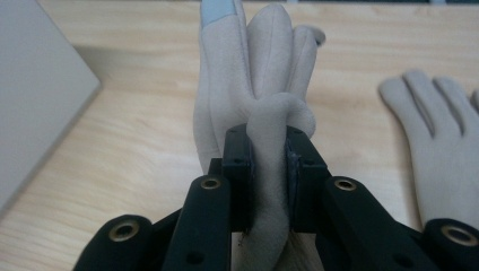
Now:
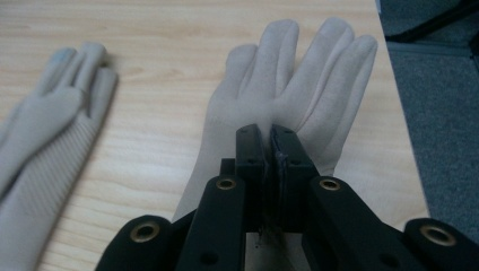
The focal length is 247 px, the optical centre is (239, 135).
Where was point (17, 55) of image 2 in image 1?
[175, 118]
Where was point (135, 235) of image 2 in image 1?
on the gripper
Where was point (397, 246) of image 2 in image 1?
on the gripper
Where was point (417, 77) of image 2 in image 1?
out of view
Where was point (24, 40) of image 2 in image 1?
[176, 99]
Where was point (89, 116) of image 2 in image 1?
hidden
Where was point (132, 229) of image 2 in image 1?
on the gripper
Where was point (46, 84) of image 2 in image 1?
hidden
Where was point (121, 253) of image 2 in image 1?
on the gripper
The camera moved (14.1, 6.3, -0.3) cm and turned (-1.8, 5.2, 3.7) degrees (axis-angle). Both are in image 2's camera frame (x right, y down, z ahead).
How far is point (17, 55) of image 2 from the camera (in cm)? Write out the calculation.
Match in image 1: (175, 118)
Lens distortion: small
Corrected for the turn = (175, 118) rotated by (1.8, -5.2, -3.7) degrees = (149, 115)
Disparity in x = 149 - 17 = 132 px
Pixels from centre = 149 - 239 = -90 px
Depth = (focal length * move right - pixels from centre * move ahead) / disparity = (247 * 14.1 - (-90) * (-0.3)) / 132 = (3482.7 - 27) / 132 = 3455.7 / 132 = 26.2 cm
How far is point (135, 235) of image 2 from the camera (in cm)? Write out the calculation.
Match in image 1: it moves with the camera, so can't triangulate
Depth by eye: about 5.3 cm
